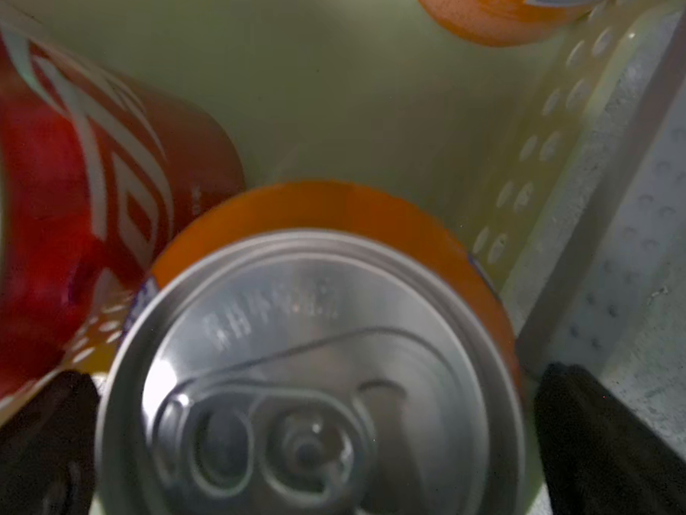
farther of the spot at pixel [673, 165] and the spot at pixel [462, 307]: the spot at pixel [673, 165]
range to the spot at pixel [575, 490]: 8.8 centimetres
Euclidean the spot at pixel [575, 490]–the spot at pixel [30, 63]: 11.0 centimetres
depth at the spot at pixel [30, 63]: 8.2 centimetres
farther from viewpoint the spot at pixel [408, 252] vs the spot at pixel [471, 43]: the spot at pixel [471, 43]
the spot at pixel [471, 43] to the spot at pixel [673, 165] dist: 9.1 centimetres
